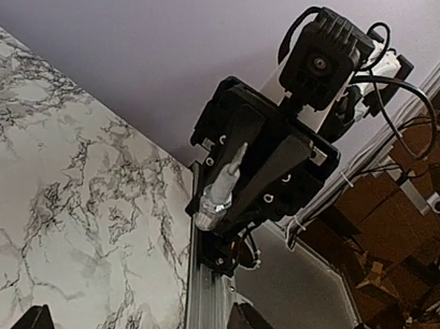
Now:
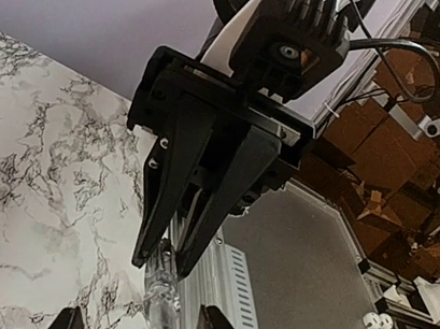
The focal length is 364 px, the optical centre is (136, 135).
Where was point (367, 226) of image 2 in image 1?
[365, 295]
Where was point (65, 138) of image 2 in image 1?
[103, 175]
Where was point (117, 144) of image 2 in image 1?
[148, 188]
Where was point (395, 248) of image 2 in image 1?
[389, 322]
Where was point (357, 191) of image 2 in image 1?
[359, 261]
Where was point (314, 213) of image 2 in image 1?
[318, 275]
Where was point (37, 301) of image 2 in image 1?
[70, 320]
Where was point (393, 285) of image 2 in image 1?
out of view
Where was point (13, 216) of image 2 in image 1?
[54, 240]
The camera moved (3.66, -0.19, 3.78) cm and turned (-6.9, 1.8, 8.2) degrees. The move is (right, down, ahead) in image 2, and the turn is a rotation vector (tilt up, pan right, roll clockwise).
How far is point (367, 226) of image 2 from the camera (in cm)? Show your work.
Same point in image 1: (365, 295)
Lens distortion: too large to triangulate
Depth by eye: about 178.6 cm
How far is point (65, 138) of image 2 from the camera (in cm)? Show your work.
Same point in image 1: (103, 175)
Lens distortion: small
With the camera's turn undone = (103, 175) rotated by (6.9, -1.8, -8.2) degrees = (95, 136)
Shift in x = 95 - 65 = 30 px
Pixels from centre = 95 - 136 = -41 px
Depth = (focal length * move right - pixels from centre * move ahead) / shift = (364 * 3.66 - (-41) * 3.78) / 30 = (1332.24 - (-154.98)) / 30 = 1487.22 / 30 = 49.6 cm
